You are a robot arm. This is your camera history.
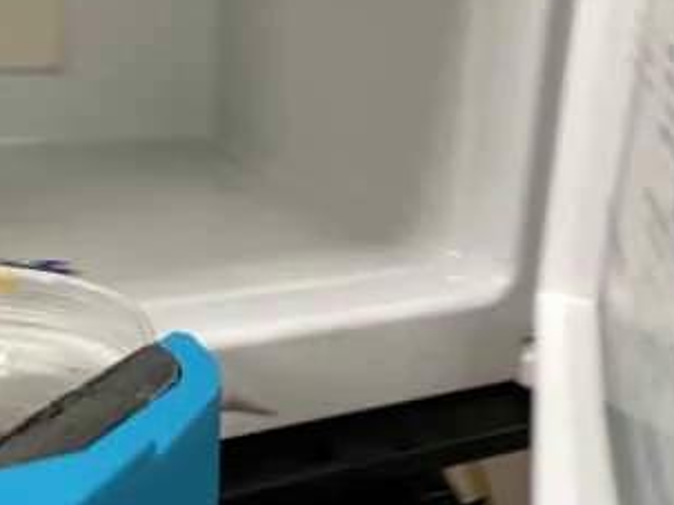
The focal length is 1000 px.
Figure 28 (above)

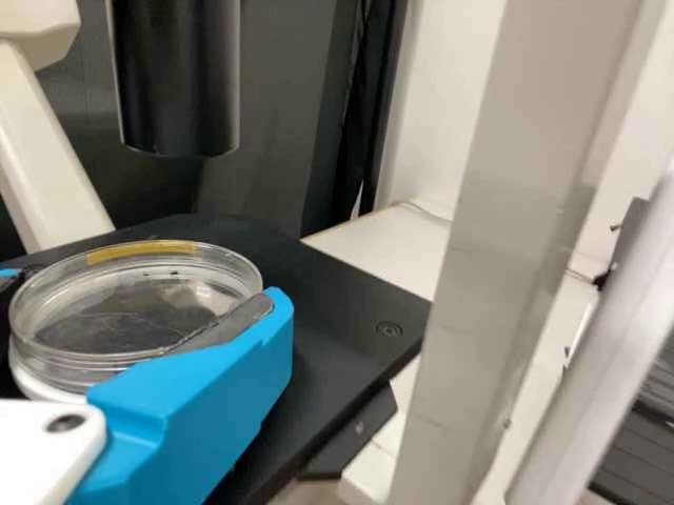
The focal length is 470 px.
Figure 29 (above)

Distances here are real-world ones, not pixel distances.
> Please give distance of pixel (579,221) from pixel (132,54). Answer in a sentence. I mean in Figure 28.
I get 29 cm.
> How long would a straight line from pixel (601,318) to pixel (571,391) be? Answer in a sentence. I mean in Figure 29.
It's about 3 cm.
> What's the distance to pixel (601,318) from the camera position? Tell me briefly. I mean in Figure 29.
Depth: 16 cm.
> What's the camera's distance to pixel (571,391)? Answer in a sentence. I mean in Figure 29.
Pixel (571,391) sits about 16 cm away.
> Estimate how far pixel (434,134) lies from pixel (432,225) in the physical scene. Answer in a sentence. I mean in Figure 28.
It comes to 3 cm.
